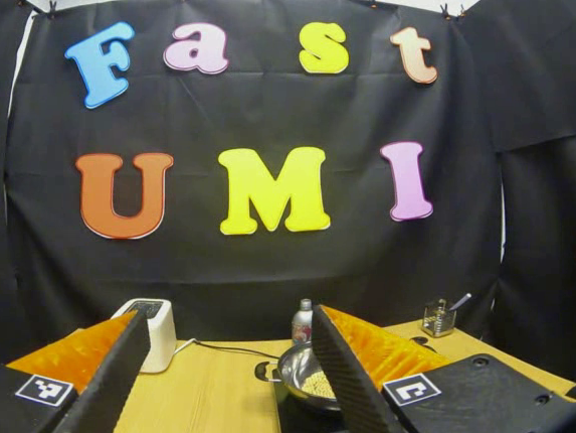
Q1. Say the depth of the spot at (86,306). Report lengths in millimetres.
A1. 834 mm.

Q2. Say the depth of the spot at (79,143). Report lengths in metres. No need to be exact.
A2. 0.83 m.

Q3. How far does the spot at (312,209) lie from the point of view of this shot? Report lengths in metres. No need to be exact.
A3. 1.00 m.

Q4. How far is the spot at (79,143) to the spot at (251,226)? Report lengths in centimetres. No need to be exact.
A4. 62 cm.

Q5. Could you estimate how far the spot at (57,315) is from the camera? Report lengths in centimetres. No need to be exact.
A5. 80 cm.

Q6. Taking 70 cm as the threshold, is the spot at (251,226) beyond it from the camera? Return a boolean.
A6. True

